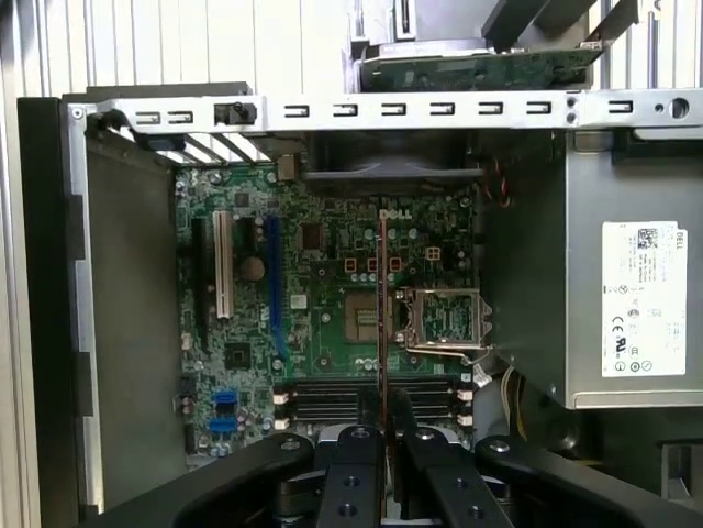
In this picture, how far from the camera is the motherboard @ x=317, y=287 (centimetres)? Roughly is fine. Its depth is about 36 centimetres.
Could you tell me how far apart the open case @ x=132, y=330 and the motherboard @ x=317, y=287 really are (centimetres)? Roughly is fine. Looks like 14 centimetres.
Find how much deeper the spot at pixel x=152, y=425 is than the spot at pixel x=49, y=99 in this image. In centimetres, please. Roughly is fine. The gap is 12 centimetres.
